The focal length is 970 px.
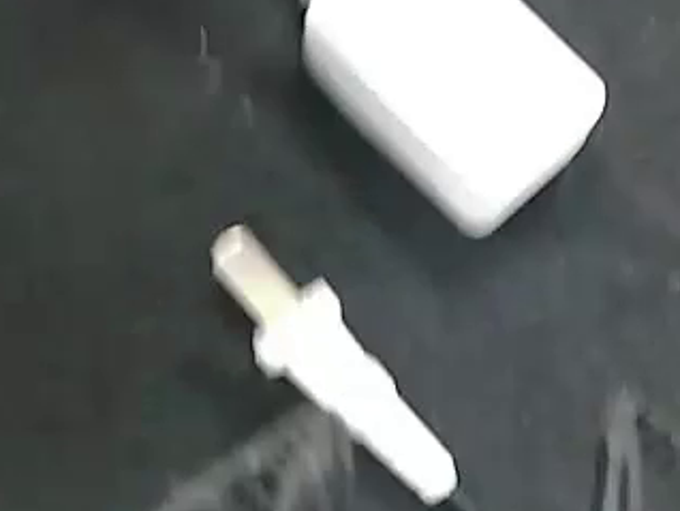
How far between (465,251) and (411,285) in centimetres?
1.2

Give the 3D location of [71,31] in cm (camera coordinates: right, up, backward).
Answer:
(-4.5, 3.8, -17.3)

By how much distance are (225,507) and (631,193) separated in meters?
0.105

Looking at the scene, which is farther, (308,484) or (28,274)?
(28,274)

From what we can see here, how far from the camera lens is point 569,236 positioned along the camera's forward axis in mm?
174

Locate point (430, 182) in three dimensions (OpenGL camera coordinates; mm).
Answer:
(16, 12, -166)

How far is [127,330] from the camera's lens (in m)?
0.161

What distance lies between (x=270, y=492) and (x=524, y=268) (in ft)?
0.259

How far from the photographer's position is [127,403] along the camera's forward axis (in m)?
0.158

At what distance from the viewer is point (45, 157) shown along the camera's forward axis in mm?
167

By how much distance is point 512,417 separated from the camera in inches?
6.46

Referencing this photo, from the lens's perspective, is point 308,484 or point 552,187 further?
point 552,187

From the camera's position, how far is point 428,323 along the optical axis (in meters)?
0.167

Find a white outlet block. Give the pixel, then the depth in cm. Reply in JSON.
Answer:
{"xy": [452, 69], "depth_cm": 15.9}

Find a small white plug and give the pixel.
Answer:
[334,364]

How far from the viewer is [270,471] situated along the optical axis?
0.112 m

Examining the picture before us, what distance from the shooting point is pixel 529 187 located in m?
0.163

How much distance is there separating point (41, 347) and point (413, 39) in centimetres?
7.7
